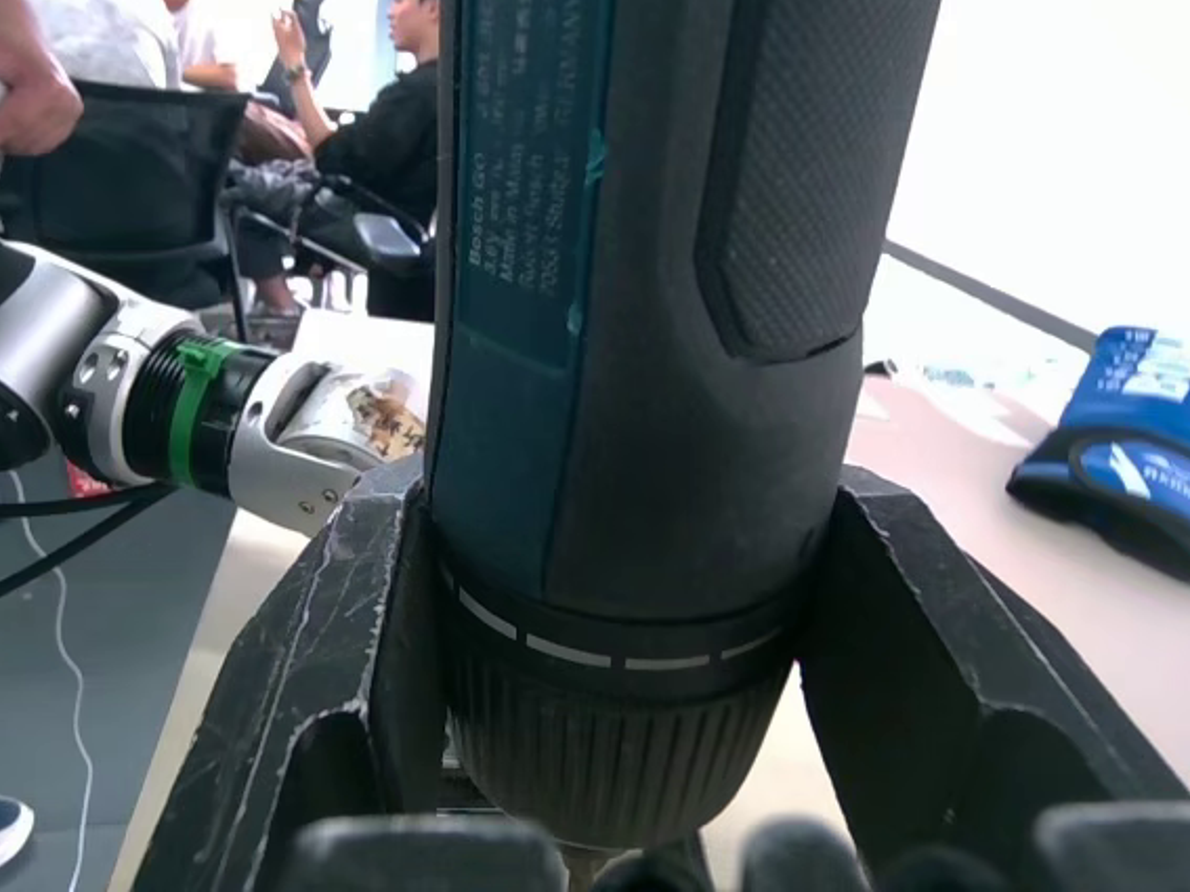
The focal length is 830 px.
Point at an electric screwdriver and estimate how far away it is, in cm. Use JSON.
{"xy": [683, 64], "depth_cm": 5.4}
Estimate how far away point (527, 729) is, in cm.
7.8
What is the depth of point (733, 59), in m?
0.054
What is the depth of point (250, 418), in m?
0.278
